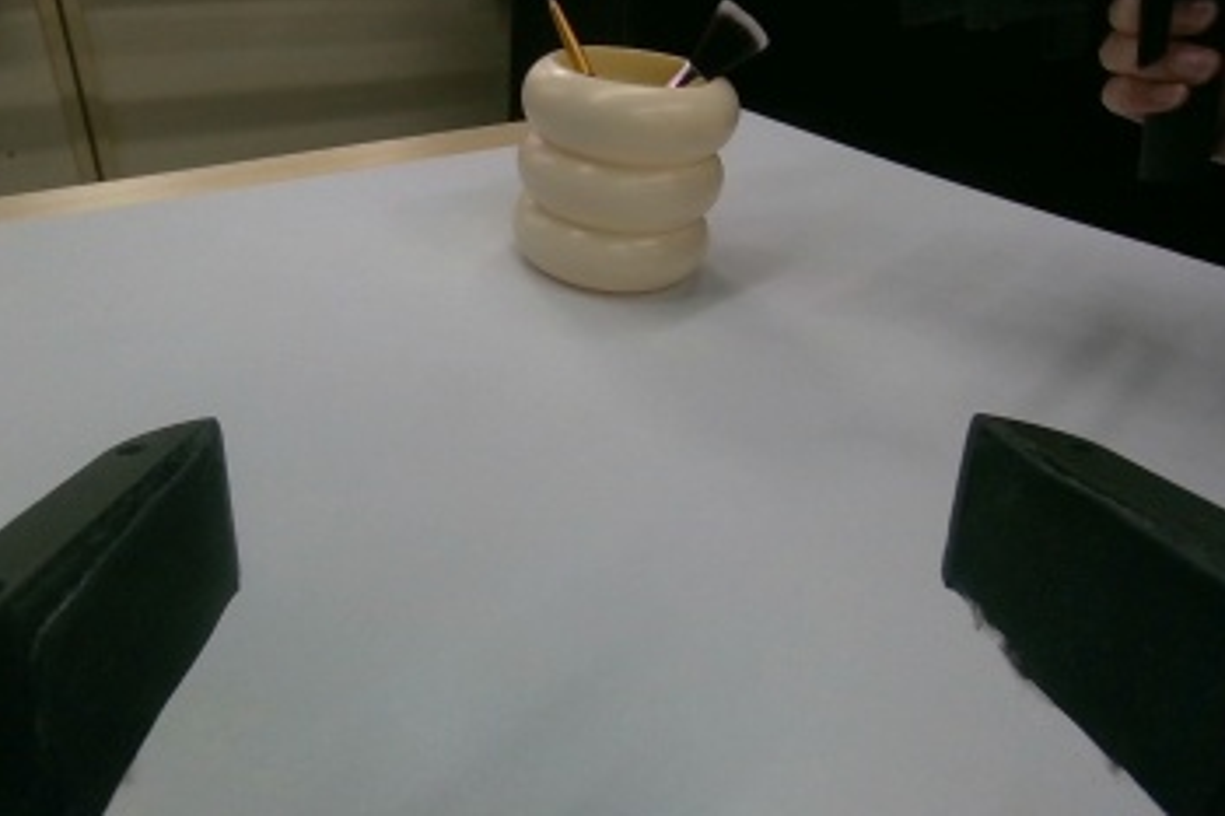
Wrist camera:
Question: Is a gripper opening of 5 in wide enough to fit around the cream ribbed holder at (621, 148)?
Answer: Yes

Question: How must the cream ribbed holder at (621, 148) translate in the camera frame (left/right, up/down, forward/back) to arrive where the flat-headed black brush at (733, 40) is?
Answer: Right: 2.1 in; up: 2.1 in; forward: 0.5 in

